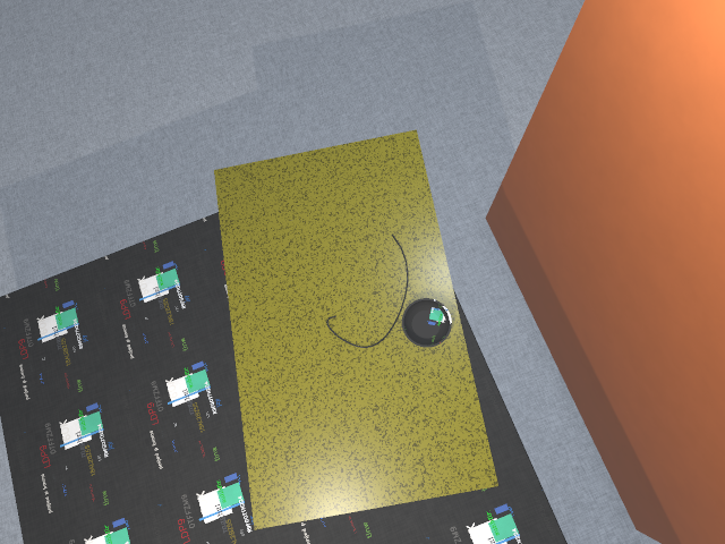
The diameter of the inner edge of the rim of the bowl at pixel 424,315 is 8.2 centimeters.
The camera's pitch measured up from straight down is 15 degrees.
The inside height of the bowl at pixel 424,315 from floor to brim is 2.1 centimeters.
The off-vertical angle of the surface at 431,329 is 89 degrees.
